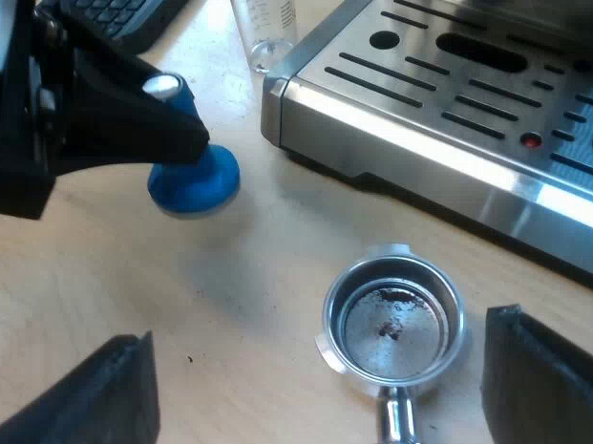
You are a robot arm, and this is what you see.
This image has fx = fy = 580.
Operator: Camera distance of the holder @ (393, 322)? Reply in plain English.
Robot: Depth: 263 mm.
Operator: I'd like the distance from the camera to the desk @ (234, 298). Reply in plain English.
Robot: Close to 333 mm.
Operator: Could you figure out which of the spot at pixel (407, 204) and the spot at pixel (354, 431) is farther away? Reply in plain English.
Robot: The more distant is the spot at pixel (407, 204).
